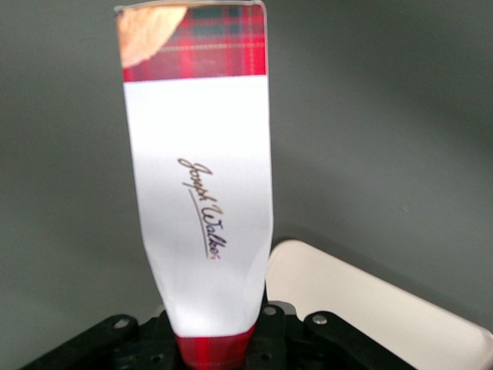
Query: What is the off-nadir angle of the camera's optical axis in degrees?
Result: 12
